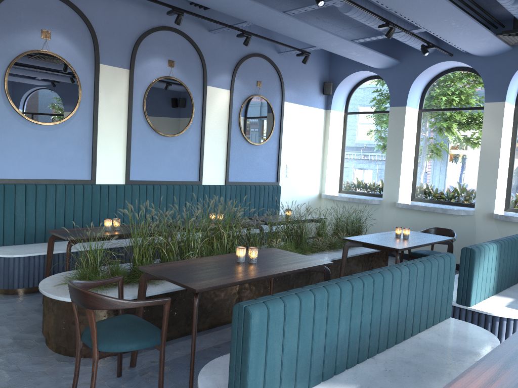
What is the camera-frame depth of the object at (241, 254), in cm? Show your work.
Edge pixels: (241, 246), (241, 262)
Physical size parallel to the image plane ≈ 13.1 cm
Apparent size = 262 - 246 = 16 px
Focal length ≈ 450 px
Distance from the camera = focal length · physical size / apparent size = 450 · 13.1 / 16 = 368.4 cm
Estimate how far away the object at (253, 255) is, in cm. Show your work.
Edge pixels: (253, 246), (252, 262)
Physical size parallel to the image plane ≈ 13.0 cm
Apparent size = √((253 - 252)² + (262 - 246)²) = 16 px
Distance from the camera = focal length · physical size / apparent size = 450 · 13.0 / 16 = 365.6 cm
